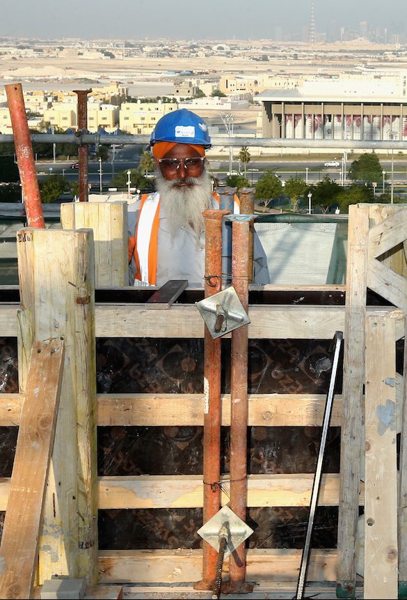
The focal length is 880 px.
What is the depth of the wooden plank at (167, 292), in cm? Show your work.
Endpoints: (149, 308), (186, 280)
Physical size ≈ 20.8 cm
Apparent size = √((186 − 149)² + (308 − 280)²) = 46 px
Distance = focal length × physical size / apparent size = 880 × 20.8 / 46 = 397.9 cm
